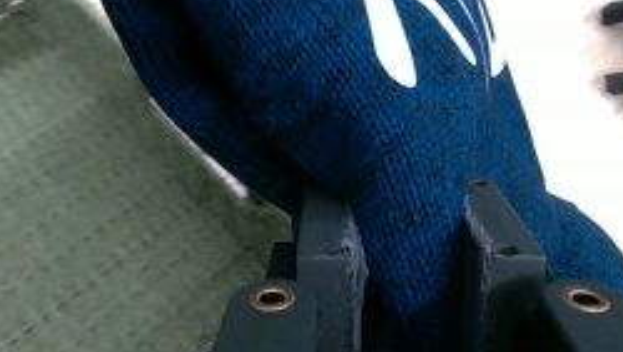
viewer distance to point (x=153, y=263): 35.6 centimeters
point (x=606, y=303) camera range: 6.9 centimeters
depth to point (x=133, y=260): 35.4 centimeters
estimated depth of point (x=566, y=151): 46.0 centimeters
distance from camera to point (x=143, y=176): 37.6 centimeters
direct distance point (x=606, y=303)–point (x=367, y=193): 3.8 centimeters
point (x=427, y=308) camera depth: 8.7 centimeters
